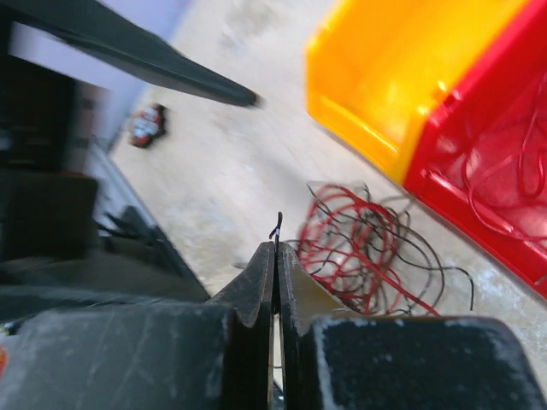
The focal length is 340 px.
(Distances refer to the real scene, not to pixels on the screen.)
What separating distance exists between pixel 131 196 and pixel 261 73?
0.891 feet

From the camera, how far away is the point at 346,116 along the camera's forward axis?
0.28 metres

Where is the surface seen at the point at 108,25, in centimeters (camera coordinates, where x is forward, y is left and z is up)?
(11.8, 6.1, 6.6)

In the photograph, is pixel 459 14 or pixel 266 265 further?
pixel 459 14

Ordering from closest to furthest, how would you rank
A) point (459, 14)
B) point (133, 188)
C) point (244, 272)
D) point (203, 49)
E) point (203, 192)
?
1. point (244, 272)
2. point (459, 14)
3. point (203, 192)
4. point (203, 49)
5. point (133, 188)

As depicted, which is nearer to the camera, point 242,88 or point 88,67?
point 242,88

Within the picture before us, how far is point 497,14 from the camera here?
0.27 m

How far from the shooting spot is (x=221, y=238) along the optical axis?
1.289 feet

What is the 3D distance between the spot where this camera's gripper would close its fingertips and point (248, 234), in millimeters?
226

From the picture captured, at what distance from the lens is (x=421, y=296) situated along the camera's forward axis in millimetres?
263

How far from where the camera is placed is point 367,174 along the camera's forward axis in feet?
1.01

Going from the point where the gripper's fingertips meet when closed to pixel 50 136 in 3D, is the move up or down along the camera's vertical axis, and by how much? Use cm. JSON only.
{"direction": "up", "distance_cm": 5.4}

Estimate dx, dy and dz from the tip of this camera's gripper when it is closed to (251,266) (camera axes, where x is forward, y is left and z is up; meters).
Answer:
(-0.039, 0.008, 0.000)

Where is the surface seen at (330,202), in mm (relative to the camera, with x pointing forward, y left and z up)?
(323, -48, 7)

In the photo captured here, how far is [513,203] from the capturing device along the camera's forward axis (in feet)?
0.78

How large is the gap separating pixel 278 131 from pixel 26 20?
0.913 ft

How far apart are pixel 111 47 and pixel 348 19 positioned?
209 mm

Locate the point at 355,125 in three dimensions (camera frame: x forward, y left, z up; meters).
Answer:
(0.275, -0.062, 0.069)

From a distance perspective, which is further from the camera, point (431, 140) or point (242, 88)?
point (431, 140)

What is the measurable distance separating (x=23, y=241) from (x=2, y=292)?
0.108 ft

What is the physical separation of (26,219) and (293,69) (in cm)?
31.0

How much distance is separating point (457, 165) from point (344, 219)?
0.339 ft

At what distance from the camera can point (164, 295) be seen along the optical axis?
0.479 feet

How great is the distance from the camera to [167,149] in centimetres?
48.4

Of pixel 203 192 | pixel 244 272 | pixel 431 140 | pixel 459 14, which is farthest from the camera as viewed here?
pixel 203 192

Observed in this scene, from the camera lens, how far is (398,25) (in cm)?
30.3

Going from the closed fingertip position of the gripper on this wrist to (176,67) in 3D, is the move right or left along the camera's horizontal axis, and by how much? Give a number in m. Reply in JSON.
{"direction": "left", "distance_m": 0.038}
